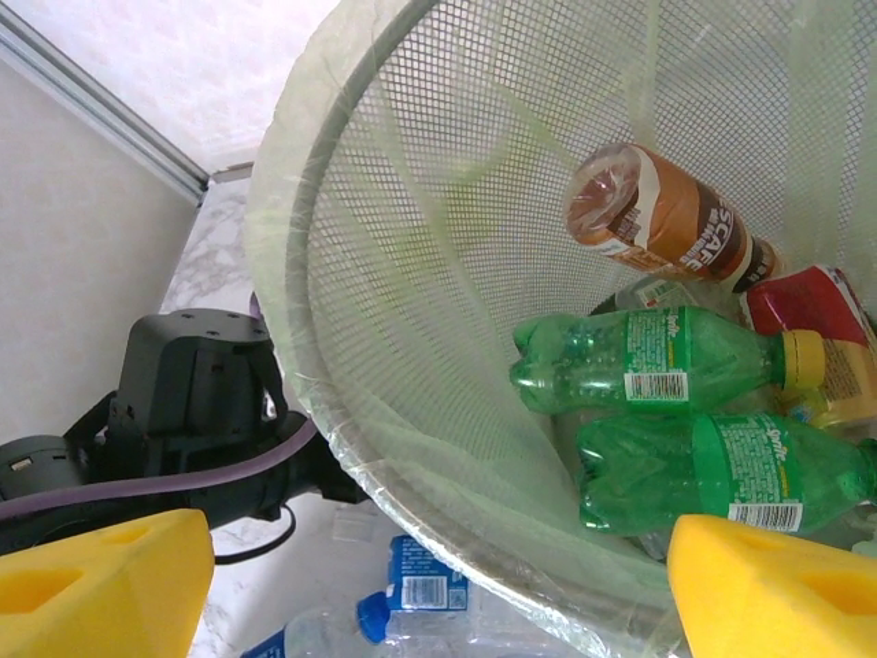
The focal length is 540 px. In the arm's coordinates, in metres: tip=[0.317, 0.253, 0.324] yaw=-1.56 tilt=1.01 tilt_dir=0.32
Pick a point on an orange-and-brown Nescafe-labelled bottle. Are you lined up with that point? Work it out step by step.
Orange-and-brown Nescafe-labelled bottle: at (637, 211)
Where the gripper would land if it went straight down: (496, 558)
Offset right in the picture ≈ 0.041 m
Offset up in the picture ≈ 0.149 m
Picture right, in the arm's axes = (cos(yaw), sin(yaw)) = (cos(-1.56), sin(-1.56)) = (0.011, -1.000)
Picture up, in the arm's axes = (-sin(yaw), cos(yaw)) = (1.000, 0.011)
Move = offset right * picture right + offset up * picture up = 0.041 * (0.011, -1.000) + 0.149 * (1.000, 0.011) = (0.149, -0.039) m
New position = tip + move = (0.317, 0.253) + (0.149, -0.039) = (0.466, 0.214) m
Distance to move = sqrt(0.149^2 + (-0.039)^2) = 0.154 m
Lined up (within 0.02 m)? 0.154 >= 0.02, so no
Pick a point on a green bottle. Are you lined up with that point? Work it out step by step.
Green bottle: at (683, 359)
Where the gripper would land if it went straight down: (496, 558)
Offset right in the picture ≈ 0.045 m
Offset up in the picture ≈ 0.109 m
Picture right, in the arm's axes = (cos(yaw), sin(yaw)) = (cos(-1.56), sin(-1.56)) = (0.011, -1.000)
Picture up, in the arm's axes = (-sin(yaw), cos(yaw)) = (1.000, 0.011)
Move = offset right * picture right + offset up * picture up = 0.045 * (0.011, -1.000) + 0.109 * (1.000, 0.011) = (0.109, -0.044) m
New position = tip + move = (0.317, 0.253) + (0.109, -0.044) = (0.426, 0.209) m
Distance to move = sqrt(0.109^2 + (-0.044)^2) = 0.118 m
Lined up (within 0.02 m)? 0.118 >= 0.02, so no
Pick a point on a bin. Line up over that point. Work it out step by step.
Bin: at (436, 122)
Where the gripper would land if it went straight down: (496, 558)
Offset right in the picture ≈ -0.032 m
Offset up in the picture ≈ 0.186 m
Picture right, in the arm's axes = (cos(yaw), sin(yaw)) = (cos(-1.56), sin(-1.56)) = (0.011, -1.000)
Picture up, in the arm's axes = (-sin(yaw), cos(yaw)) = (1.000, 0.011)
Move = offset right * picture right + offset up * picture up = -0.032 * (0.011, -1.000) + 0.186 * (1.000, 0.011) = (0.186, 0.034) m
New position = tip + move = (0.317, 0.253) + (0.186, 0.034) = (0.503, 0.287) m
Distance to move = sqrt(0.186^2 + 0.034^2) = 0.189 m
Already lined up (within 0.02 m)? 0.189 >= 0.02, so no
